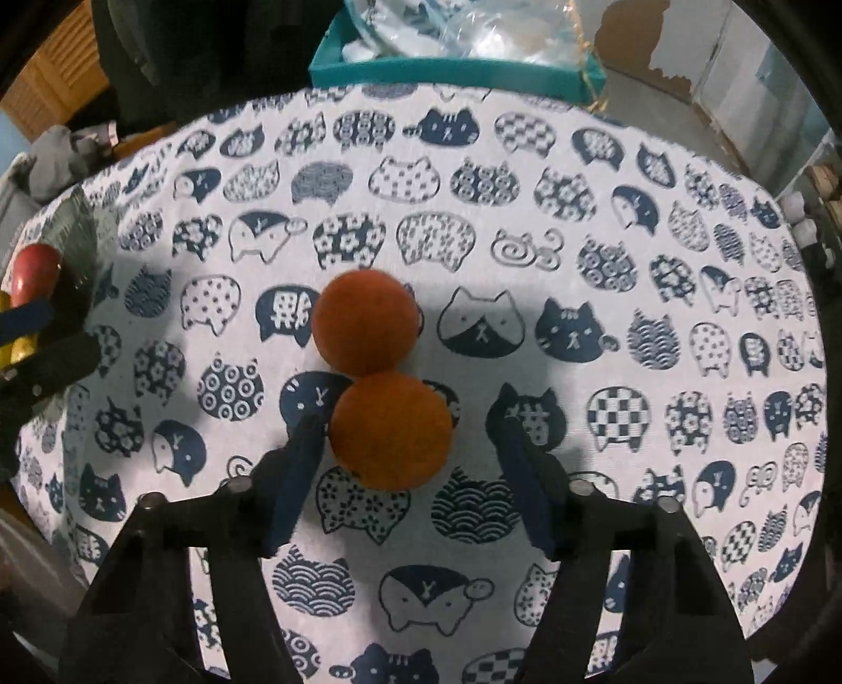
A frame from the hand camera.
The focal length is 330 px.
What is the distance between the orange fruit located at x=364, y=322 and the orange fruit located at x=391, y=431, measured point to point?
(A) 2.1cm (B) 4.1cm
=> (B) 4.1cm
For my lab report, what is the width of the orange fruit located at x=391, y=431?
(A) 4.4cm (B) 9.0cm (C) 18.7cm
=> (A) 4.4cm
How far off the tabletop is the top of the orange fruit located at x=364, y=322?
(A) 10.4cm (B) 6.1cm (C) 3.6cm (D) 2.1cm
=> (C) 3.6cm
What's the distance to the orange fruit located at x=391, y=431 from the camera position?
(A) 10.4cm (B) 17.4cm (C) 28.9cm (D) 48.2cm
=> (A) 10.4cm
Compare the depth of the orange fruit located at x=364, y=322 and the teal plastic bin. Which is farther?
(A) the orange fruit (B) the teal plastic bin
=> (B) the teal plastic bin
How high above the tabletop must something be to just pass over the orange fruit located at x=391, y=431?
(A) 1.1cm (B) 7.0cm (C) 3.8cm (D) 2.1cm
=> (C) 3.8cm
